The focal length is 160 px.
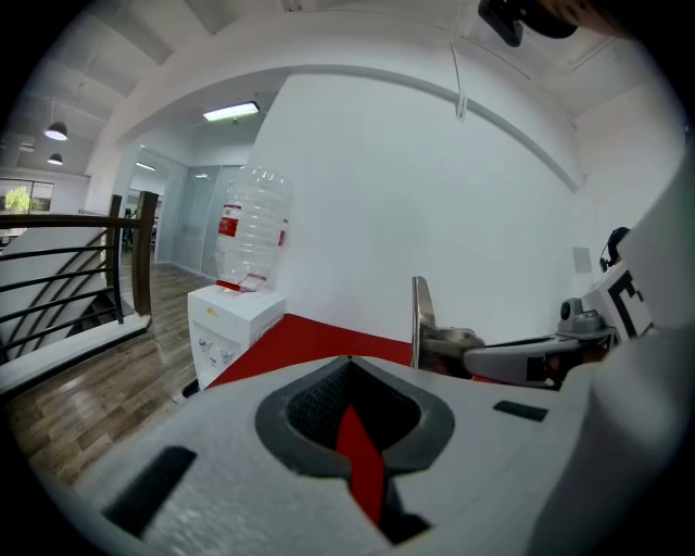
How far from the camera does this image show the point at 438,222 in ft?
2.190

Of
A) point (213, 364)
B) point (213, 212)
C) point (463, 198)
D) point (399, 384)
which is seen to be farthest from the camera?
point (213, 212)

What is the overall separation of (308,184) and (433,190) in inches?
22.42

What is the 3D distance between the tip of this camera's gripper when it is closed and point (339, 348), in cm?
52.4

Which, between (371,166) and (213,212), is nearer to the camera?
(371,166)

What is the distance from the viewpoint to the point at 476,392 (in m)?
0.050

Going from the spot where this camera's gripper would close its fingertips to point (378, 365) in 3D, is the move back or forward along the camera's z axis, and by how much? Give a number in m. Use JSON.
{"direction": "back", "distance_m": 0.018}

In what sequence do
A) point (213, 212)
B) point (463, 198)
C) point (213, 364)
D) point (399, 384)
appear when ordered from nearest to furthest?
point (399, 384), point (213, 364), point (463, 198), point (213, 212)

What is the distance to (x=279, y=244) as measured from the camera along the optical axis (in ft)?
1.914

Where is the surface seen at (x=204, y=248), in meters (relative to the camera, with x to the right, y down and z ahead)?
(-3.175, -0.648, 2.917)

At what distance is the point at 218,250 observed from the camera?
47.5 centimetres

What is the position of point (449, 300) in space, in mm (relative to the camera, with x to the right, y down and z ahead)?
(482, 110, 712)

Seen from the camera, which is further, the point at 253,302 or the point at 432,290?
the point at 432,290

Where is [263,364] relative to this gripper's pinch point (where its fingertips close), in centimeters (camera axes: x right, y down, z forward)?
(-24.6, 19.0, 28.7)

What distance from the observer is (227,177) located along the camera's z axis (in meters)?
2.719

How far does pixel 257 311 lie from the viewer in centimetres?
51.3

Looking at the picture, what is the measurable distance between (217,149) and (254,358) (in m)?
4.779

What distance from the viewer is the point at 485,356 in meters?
0.113

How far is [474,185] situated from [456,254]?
37.3 centimetres

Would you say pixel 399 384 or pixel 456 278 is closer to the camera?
pixel 399 384

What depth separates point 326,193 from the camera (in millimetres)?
676

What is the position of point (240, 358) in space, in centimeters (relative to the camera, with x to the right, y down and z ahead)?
(-30.2, 22.9, 38.3)

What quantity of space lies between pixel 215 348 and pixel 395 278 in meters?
0.781

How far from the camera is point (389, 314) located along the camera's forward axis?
0.733m

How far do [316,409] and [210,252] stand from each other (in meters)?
4.172

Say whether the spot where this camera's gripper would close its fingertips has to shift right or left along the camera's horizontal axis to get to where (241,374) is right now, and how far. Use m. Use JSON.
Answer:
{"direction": "left", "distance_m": 0.278}

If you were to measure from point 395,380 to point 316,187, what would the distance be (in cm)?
77.3
